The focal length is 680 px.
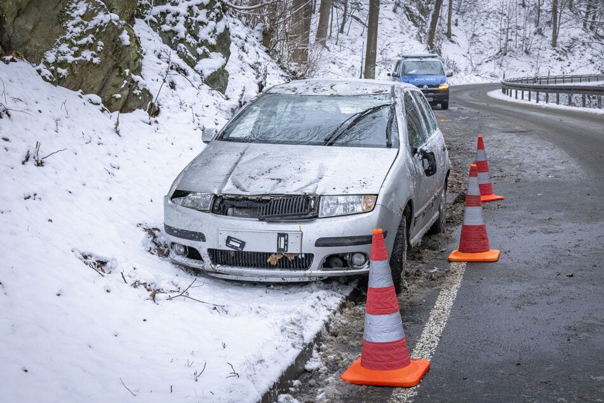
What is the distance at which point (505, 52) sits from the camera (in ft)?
246

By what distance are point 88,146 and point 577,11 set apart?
37083 mm

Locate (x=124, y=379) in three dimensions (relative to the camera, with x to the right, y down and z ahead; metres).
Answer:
(-0.99, 0.99, 3.82)

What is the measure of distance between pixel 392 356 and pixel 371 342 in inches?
6.0

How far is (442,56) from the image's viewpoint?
224 ft

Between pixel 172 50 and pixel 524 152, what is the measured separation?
750 centimetres

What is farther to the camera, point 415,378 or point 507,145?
point 507,145

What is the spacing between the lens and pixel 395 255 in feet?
17.9

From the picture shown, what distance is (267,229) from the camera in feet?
16.7

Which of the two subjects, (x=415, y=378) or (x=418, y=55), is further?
(x=418, y=55)

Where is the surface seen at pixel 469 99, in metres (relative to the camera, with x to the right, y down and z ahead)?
(8.57, -5.21, 34.97)

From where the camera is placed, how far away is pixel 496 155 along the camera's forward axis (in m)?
14.3

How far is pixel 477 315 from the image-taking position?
5.12 metres

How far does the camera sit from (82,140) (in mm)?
7754

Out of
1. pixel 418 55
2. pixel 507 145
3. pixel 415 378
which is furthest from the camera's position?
pixel 418 55

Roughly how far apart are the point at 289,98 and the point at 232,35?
959cm

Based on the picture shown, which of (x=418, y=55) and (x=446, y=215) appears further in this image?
(x=418, y=55)

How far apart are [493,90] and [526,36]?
3556cm

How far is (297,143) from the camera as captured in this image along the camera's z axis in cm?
615

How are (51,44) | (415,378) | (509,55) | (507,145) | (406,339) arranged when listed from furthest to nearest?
(509,55), (507,145), (51,44), (406,339), (415,378)

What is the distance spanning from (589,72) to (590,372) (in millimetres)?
74586

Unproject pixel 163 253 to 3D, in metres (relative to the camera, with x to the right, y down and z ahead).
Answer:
(-1.25, 0.47, 6.16)

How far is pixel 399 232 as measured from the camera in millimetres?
5531
